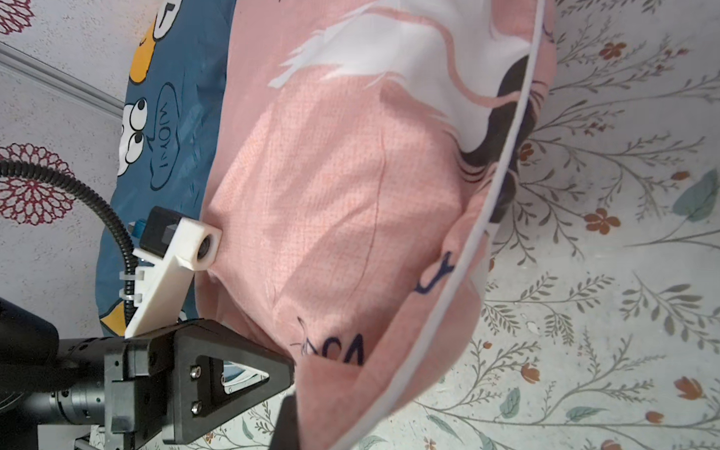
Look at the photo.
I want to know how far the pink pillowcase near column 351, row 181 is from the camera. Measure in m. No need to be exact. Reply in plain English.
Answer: In this image, the depth of the pink pillowcase near column 351, row 181 is roughly 0.14 meters.
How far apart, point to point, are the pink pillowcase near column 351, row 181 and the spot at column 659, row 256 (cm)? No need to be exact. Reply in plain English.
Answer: A straight line from the pink pillowcase near column 351, row 181 to the spot at column 659, row 256 would be 23 centimeters long.
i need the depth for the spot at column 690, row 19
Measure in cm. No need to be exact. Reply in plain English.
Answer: In camera coordinates, the spot at column 690, row 19 has a depth of 28 centimeters.
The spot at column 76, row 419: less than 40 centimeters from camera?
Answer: Yes.
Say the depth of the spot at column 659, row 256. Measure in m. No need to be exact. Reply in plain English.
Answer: The camera sees the spot at column 659, row 256 at a depth of 0.26 meters.
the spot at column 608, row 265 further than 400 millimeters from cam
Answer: No.
